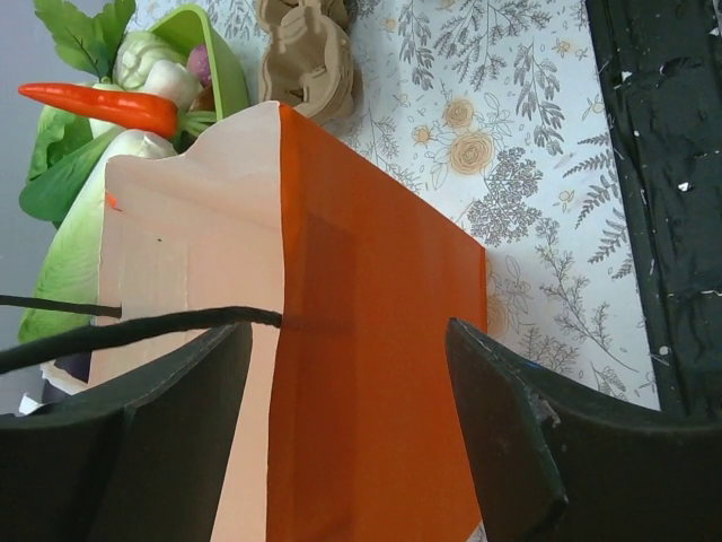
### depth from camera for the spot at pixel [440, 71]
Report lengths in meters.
roughly 0.423 meters

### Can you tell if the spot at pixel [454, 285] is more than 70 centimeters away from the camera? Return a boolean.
false

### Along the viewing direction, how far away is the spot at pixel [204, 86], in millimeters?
roughly 519 millimeters

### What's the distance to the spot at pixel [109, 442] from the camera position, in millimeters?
roughly 65 millimeters

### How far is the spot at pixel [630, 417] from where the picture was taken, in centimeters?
roughly 6.9 centimeters

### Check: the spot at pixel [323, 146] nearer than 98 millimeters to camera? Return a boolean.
false

